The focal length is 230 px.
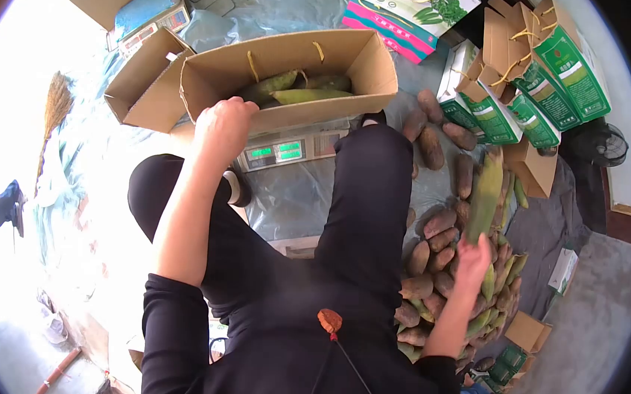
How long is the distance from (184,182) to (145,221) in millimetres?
109

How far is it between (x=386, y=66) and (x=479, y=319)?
2.959 feet

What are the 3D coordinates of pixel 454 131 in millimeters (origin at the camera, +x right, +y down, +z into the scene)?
(513, -244, 704)

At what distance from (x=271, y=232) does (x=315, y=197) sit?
0.18 m

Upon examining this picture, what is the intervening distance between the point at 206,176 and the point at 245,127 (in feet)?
0.26

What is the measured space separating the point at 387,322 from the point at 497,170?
38.0cm

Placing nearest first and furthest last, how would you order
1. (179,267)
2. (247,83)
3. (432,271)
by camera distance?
1. (179,267)
2. (247,83)
3. (432,271)

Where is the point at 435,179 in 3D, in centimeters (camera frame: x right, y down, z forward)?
(45.6, -6.8, 78.1)

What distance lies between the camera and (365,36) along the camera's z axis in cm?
36.1

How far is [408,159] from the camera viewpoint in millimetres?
308

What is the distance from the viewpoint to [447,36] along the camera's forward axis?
0.72 meters

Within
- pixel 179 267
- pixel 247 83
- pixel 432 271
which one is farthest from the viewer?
pixel 432 271

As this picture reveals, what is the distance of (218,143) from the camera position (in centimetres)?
24.5

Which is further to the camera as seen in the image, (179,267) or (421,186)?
(421,186)

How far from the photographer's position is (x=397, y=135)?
290 millimetres

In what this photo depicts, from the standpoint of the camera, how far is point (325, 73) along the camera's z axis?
548 mm

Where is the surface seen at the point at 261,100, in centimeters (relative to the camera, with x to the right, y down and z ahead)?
(-13.3, -24.6, 53.0)

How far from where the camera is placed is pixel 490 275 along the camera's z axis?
0.62 metres

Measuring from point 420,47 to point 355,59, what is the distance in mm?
375

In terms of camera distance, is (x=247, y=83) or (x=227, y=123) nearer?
(x=227, y=123)

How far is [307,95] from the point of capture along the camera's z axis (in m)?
0.45

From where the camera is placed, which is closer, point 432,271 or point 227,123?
point 227,123

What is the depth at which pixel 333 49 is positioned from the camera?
1.436 feet
